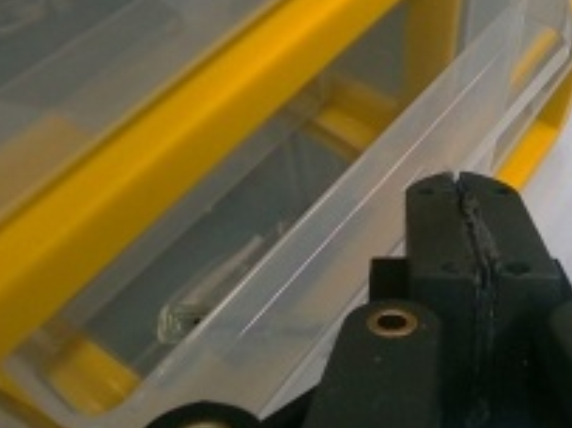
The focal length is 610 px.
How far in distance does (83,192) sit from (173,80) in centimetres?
2.0

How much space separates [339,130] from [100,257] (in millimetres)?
135

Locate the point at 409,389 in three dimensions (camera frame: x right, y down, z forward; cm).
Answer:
(1.3, 1.8, 6.2)

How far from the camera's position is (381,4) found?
11.0 cm

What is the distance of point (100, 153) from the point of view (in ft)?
0.288

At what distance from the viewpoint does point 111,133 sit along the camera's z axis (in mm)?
89

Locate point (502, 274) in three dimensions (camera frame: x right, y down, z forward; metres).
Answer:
(0.029, 0.008, 0.079)

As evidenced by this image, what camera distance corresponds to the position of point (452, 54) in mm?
158

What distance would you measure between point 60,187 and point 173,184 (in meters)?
0.015

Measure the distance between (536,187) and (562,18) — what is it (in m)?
0.123

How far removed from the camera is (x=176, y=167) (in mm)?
92

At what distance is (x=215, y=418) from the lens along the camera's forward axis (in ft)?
0.213

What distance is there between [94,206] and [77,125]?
1.1cm

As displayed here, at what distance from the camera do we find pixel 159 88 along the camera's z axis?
0.293 feet

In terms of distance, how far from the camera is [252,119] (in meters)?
0.099

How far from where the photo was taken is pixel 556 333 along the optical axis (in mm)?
69

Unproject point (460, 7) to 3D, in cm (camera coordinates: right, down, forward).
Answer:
(4.3, -5.2, 14.5)

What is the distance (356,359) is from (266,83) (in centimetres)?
4.8
